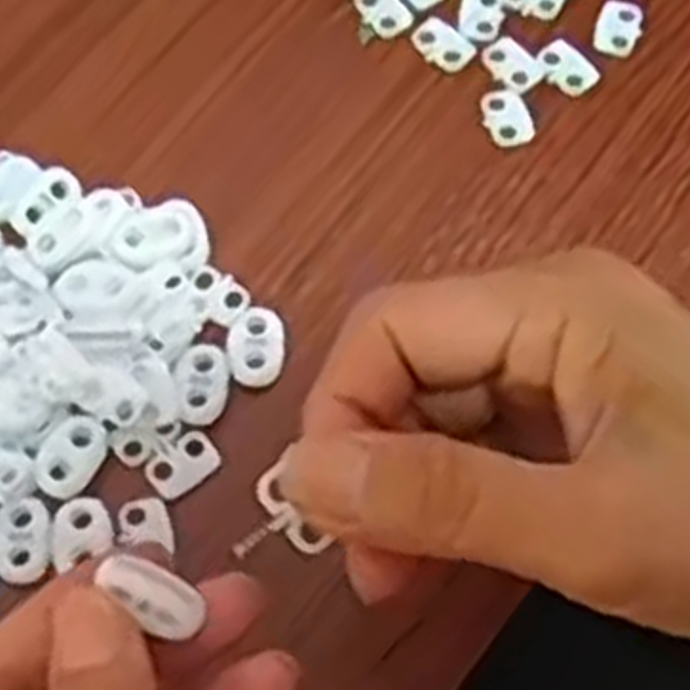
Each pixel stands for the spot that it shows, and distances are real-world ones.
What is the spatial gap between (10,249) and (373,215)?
0.10m

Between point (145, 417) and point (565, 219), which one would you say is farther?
point (565, 219)

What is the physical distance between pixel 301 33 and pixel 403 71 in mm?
34

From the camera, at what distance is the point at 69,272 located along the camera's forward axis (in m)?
0.39

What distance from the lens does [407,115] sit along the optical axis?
1.384ft

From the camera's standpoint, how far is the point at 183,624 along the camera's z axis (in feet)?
0.91

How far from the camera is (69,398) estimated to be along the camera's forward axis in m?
0.37

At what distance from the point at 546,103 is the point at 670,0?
56mm

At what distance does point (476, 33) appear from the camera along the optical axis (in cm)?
43.1

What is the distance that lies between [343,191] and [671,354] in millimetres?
167

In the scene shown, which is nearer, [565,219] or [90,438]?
[90,438]

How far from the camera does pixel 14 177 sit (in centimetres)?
40.8

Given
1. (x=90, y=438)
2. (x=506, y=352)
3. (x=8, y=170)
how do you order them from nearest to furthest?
(x=506, y=352) < (x=90, y=438) < (x=8, y=170)

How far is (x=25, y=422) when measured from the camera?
0.37 m

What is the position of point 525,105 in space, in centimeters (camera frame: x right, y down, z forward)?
(5.3, -7.1, 42.0)

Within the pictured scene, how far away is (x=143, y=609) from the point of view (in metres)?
0.28

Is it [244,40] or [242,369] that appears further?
[244,40]

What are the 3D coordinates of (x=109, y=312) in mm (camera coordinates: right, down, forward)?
(-62, -8, 376)

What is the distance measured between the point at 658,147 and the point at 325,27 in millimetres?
107

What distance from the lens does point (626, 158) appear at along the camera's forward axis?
418 millimetres

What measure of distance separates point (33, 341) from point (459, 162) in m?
0.13

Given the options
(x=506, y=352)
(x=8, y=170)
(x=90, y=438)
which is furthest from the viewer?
(x=8, y=170)

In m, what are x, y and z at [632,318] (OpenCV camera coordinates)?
(0.054, -0.005, 0.266)
